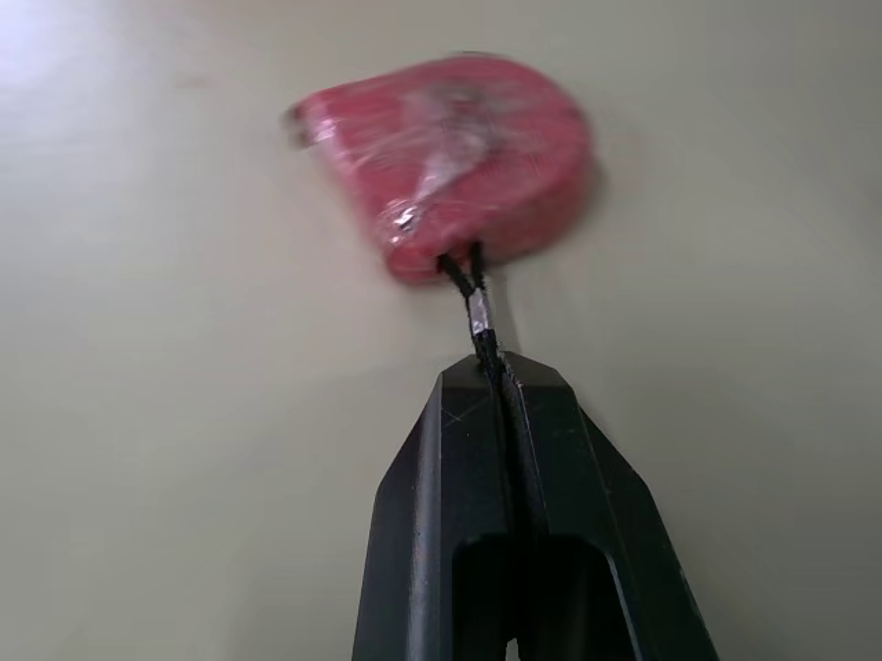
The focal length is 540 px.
width of the tape measure (cm)	5.7
